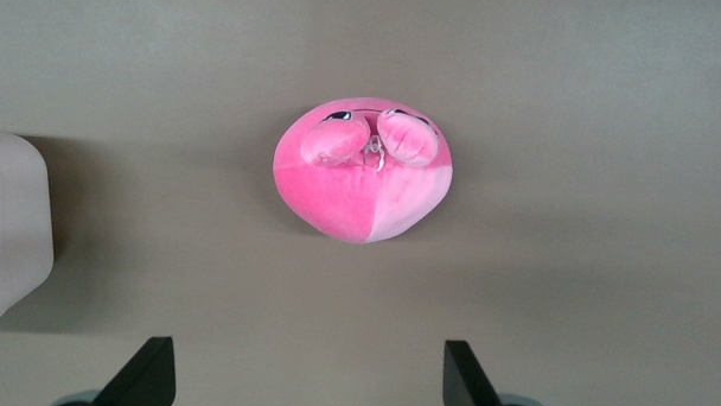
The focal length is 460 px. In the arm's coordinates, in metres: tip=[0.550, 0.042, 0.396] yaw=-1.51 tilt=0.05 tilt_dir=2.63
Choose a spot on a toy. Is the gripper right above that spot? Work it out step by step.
Toy: at (359, 177)
Where the gripper would land: (338, 205)
Offset right in the picture ≈ 0.020 m
Offset up in the picture ≈ 0.028 m
Picture right, in the arm's axes = (cos(yaw), sin(yaw)) = (cos(-1.51), sin(-1.51)) = (0.061, -0.998)
Picture up, in the arm's axes = (-sin(yaw), cos(yaw)) = (0.998, 0.061)
Move = offset right × picture right + offset up × picture up = 0.020 × (0.061, -0.998) + 0.028 × (0.998, 0.061) = (0.029, -0.018) m
Goal = tip + move = (0.550, 0.042) + (0.029, -0.018) = (0.579, 0.024) m
Length of the move = √(0.029² + (-0.018)²) = 0.034 m
Lined up (within 0.02 m)? 0.034 ≥ 0.02, so no
